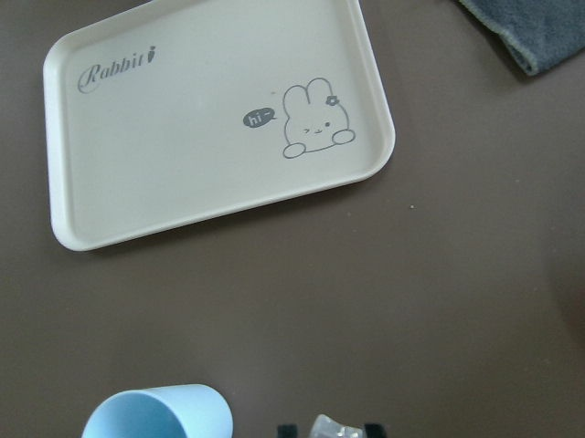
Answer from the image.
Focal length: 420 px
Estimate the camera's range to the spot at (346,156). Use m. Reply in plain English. From where the picture was taken, the spot at (346,156) is about 0.333m away.
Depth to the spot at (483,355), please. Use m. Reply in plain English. Looking through the camera, the spot at (483,355) is about 0.284m away.
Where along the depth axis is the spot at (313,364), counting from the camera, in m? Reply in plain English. The z-distance from the camera to the spot at (313,364) is 0.309m.
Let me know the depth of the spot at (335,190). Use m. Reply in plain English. The spot at (335,190) appears at a camera distance of 0.332m.
